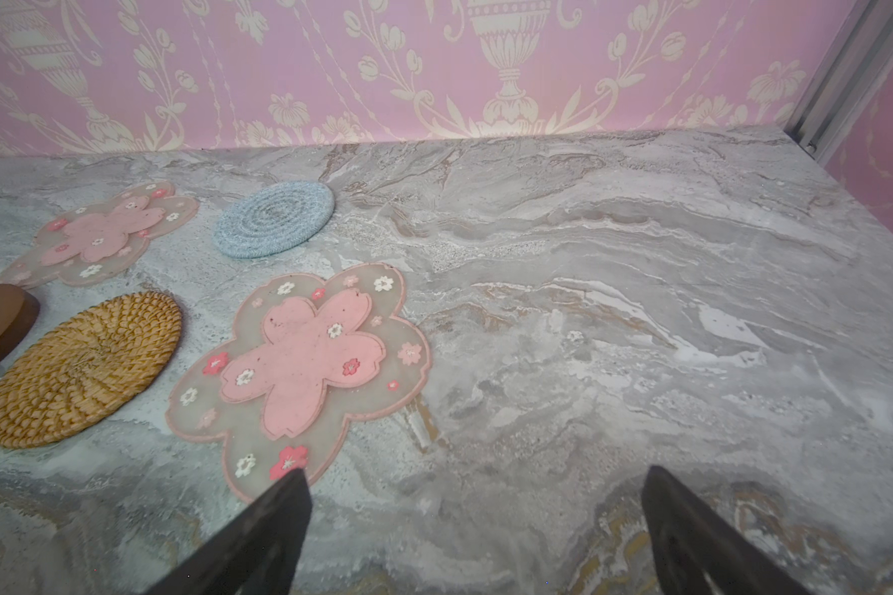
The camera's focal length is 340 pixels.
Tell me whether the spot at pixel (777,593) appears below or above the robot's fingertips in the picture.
In the picture, the spot at pixel (777,593) is below the robot's fingertips.
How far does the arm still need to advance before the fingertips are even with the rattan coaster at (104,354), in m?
0.125 m or so.
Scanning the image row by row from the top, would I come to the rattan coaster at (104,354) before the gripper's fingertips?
Yes.
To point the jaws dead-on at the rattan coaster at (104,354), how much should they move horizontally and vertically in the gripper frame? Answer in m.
It's 0.243 m left and 0.047 m down.
